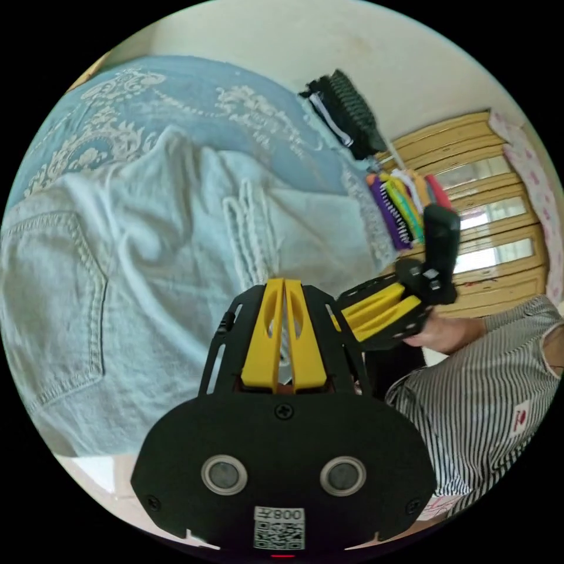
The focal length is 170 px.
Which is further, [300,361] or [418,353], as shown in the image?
[418,353]

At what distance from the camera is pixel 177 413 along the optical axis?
42 millimetres

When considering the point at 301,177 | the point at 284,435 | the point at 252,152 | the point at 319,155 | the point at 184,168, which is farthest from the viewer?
the point at 319,155

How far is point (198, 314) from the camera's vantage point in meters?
0.143

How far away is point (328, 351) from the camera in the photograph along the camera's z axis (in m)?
0.072

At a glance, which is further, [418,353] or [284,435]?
[418,353]

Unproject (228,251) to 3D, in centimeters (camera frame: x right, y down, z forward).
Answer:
(-6.1, -3.9, 17.8)

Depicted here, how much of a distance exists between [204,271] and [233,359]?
11.6cm

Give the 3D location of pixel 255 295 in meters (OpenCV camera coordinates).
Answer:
(-0.018, 0.005, 0.105)

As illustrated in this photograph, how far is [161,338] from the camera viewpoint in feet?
0.377

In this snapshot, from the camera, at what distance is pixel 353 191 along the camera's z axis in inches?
19.96

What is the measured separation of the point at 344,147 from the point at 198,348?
796 mm

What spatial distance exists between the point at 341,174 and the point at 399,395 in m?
0.675

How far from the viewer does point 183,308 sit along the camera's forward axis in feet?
0.438

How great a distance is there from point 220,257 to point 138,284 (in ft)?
0.290

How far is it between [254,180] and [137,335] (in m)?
0.225

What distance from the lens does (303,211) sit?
0.876 feet

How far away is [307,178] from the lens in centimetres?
33.5

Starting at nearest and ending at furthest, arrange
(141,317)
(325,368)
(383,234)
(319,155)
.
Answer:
(325,368), (141,317), (319,155), (383,234)

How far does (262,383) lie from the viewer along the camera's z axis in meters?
0.061

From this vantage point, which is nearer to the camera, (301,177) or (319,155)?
(301,177)

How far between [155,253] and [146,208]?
1.80 inches

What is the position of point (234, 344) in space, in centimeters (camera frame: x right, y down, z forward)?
(-2.3, 2.8, 7.5)
